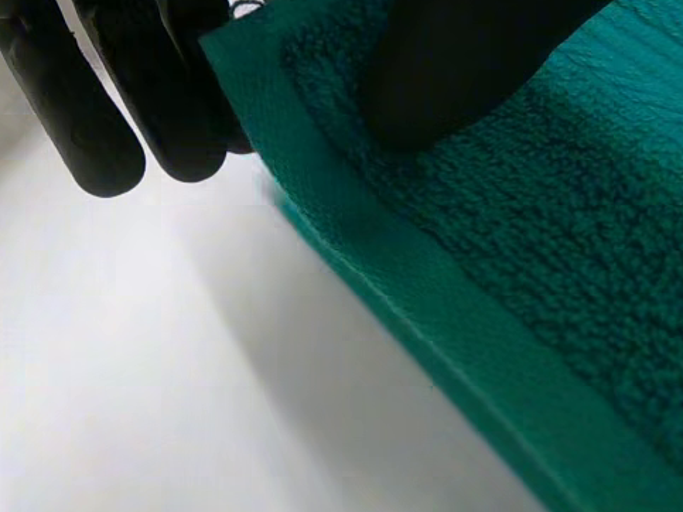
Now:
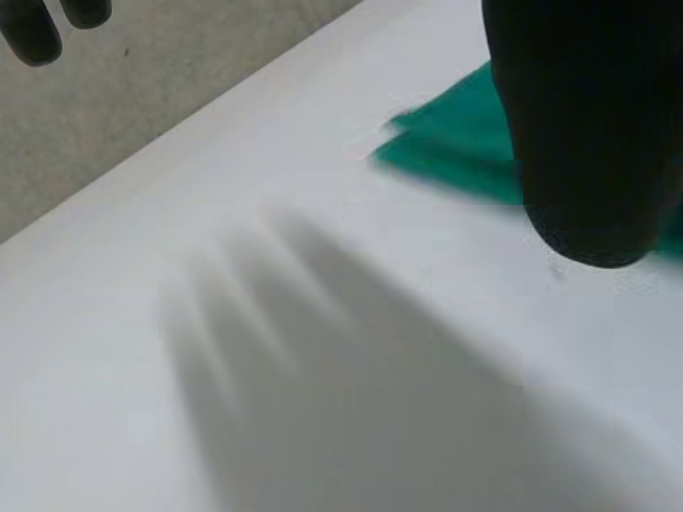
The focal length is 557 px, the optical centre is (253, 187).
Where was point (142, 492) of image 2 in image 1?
[312, 354]
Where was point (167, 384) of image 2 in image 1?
[295, 260]
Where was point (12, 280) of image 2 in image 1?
[64, 186]
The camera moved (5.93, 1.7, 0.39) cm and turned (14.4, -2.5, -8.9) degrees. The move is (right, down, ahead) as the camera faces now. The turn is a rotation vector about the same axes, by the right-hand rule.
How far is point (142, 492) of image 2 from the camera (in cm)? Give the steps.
Same point in image 1: (312, 354)
Lens distortion: small
With the camera's turn undone = (312, 354) rotated by (-14.4, 2.5, 8.9) degrees = (304, 534)
Shift in x = 304 − 142 = 162 px
Pixels from centre = 304 − 253 = 51 px
Depth = (focal length × move right − pixels from centre × move ahead) ÷ shift = (557 × 5.93 − 51 × 0.39) ÷ 162 = (3303.01 − 19.89) ÷ 162 = 3283.12 ÷ 162 = 20.3 cm
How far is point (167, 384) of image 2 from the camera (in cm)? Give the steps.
Same point in image 1: (295, 260)
Lens distortion: small
With the camera's turn undone = (295, 260) rotated by (-14.4, 2.5, 8.9) degrees = (299, 419)
Shift in x = 299 − 167 = 132 px
Pixels from centre = 299 − 253 = 46 px
Depth = (focal length × move right − pixels from centre × move ahead) ÷ shift = (557 × 5.93 − 46 × 0.39) ÷ 132 = (3303.01 − 17.94) ÷ 132 = 3285.07 ÷ 132 = 24.9 cm
